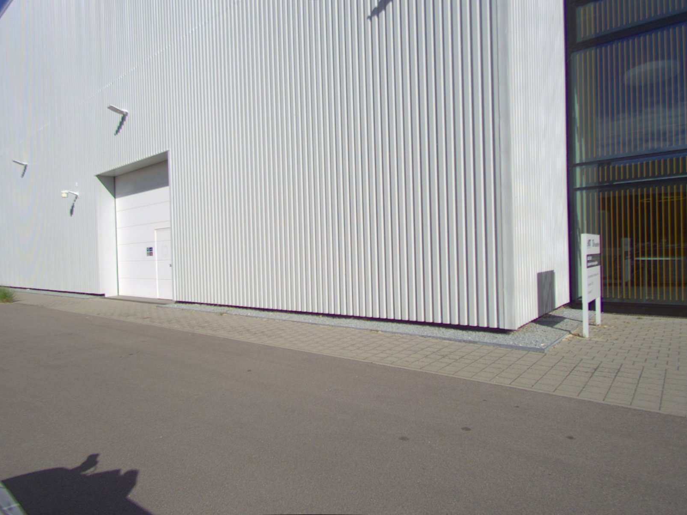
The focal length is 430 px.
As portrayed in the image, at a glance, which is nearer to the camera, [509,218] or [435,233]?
[509,218]

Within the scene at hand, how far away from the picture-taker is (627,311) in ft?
28.9

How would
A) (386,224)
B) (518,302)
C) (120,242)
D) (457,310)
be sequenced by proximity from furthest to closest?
(120,242) > (386,224) > (457,310) > (518,302)

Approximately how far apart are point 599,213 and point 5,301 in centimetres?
1816

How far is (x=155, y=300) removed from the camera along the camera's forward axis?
1365 centimetres

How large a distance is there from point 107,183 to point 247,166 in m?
8.55

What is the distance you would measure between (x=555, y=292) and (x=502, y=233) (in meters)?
2.53

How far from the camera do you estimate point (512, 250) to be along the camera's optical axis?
6.40 metres

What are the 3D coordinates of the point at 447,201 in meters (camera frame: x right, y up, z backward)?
(1.66, 0.88, -6.97)

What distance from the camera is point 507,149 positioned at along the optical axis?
6388mm

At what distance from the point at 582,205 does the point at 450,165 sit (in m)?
5.34

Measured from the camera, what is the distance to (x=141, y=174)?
14.3 metres

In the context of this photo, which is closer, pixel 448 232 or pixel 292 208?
pixel 448 232

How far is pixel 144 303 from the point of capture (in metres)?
13.2

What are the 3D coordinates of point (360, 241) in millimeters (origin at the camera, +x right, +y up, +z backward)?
(299, 296, -8050)

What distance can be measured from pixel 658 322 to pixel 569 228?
2.48 metres

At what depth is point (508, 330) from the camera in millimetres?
6570

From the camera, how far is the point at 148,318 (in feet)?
31.9

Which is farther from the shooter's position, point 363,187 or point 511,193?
point 363,187

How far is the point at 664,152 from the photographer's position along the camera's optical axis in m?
8.43

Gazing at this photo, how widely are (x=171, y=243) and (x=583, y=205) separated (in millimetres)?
11150

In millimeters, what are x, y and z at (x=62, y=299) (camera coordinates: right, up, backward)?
(-10563, -1532, -15491)

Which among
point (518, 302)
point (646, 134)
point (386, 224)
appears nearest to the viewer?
point (518, 302)
